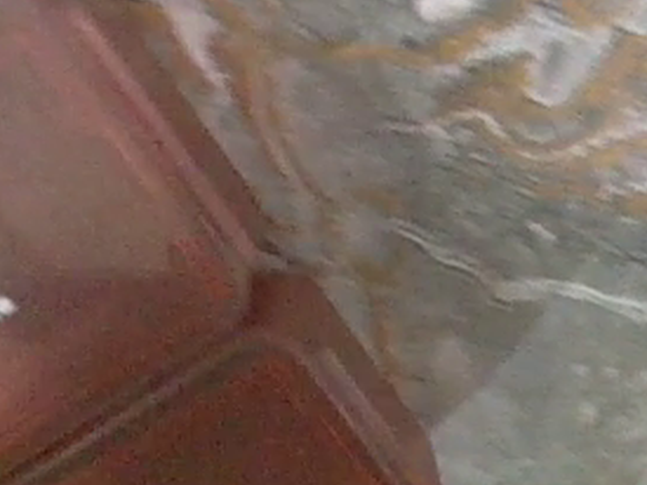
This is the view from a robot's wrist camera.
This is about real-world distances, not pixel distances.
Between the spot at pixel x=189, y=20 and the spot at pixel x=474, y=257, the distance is 34mm.
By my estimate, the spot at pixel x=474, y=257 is 87mm from the camera.
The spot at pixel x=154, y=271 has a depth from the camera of 63mm.
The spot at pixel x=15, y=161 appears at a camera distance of 61mm.
